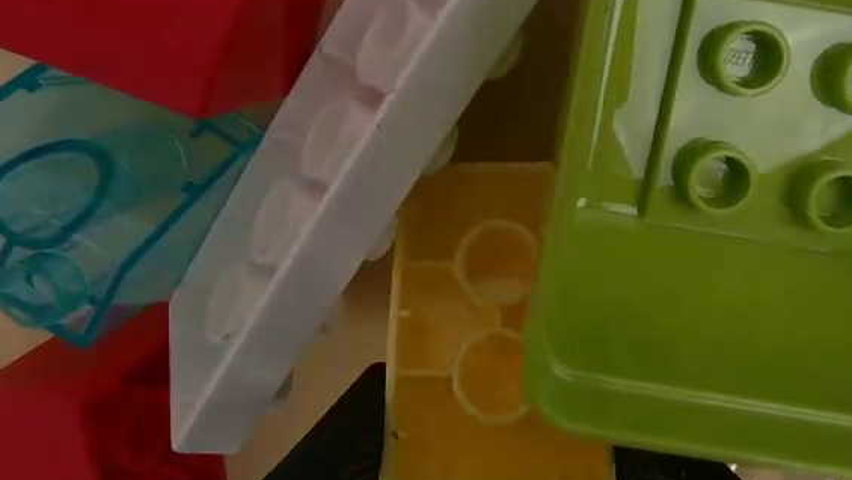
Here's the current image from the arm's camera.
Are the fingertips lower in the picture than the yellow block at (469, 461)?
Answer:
No.
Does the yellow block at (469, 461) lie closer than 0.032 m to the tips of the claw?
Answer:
Yes.
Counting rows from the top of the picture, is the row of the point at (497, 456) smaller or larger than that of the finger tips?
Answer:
Larger.
